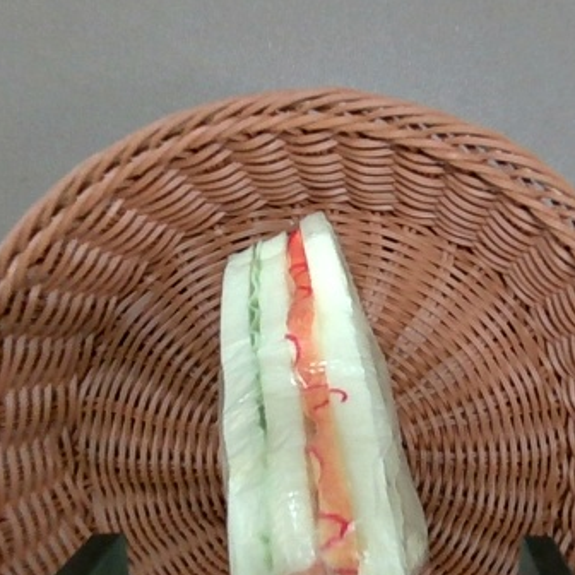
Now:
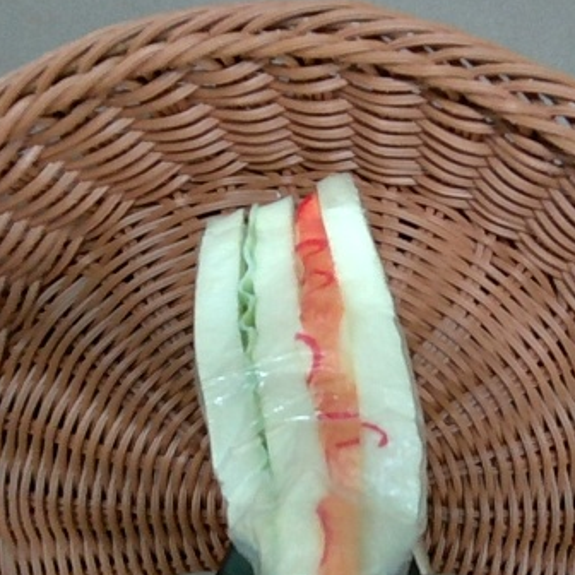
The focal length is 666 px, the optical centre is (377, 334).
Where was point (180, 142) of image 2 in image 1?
[219, 190]
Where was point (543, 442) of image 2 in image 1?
[500, 399]
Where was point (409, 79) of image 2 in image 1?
[382, 139]
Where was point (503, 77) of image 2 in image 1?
[449, 134]
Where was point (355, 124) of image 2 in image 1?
[345, 169]
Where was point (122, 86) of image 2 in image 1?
[180, 155]
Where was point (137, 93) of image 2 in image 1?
[190, 159]
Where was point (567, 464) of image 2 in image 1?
[520, 415]
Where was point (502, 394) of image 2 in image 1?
[467, 363]
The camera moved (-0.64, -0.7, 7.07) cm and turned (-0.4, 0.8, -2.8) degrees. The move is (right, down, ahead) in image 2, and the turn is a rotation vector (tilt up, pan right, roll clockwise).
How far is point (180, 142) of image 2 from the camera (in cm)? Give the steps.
Same point in image 1: (219, 190)
Lens distortion: small
With the camera's turn undone = (219, 190) rotated by (0.4, -0.8, 2.8) degrees = (216, 177)
Parallax in x = 216 - 180 = 36 px
Pixels from centre = 216 - 377 = -161 px
Depth = (focal length · move right - pixels from centre · move ahead) / parallax = (666 · (-0.64) - (-161) · 7.07) / 36 = (-426.24 - (-1138.27)) / 36 = 712.03 / 36 = 19.8 cm
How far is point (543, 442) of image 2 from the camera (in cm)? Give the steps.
Same point in image 1: (500, 399)
Lens distortion: small
With the camera's turn undone = (500, 399) rotated by (0.4, -0.8, 2.8) degrees = (487, 400)
Parallax in x = 487 - 543 = -56 px
Pixels from centre = 487 - 377 = 110 px
Depth = (focal length · move right - pixels from centre · move ahead) / parallax = (666 · (-0.64) - 110 · 7.07) / (-56) = (-426.24 - 777.7) / (-56) = -1203.94 / (-56) = 21.5 cm
